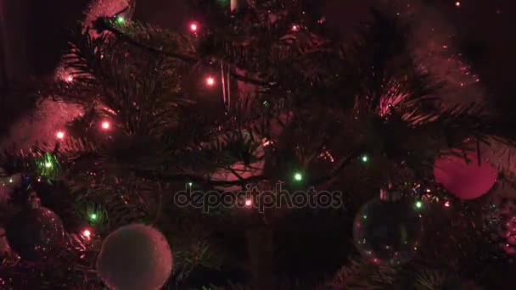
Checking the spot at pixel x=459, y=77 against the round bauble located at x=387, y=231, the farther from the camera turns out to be the spot at pixel x=459, y=77.
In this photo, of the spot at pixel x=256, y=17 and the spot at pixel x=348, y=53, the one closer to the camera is the spot at pixel x=348, y=53.
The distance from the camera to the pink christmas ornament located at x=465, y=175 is 75.8 cm.
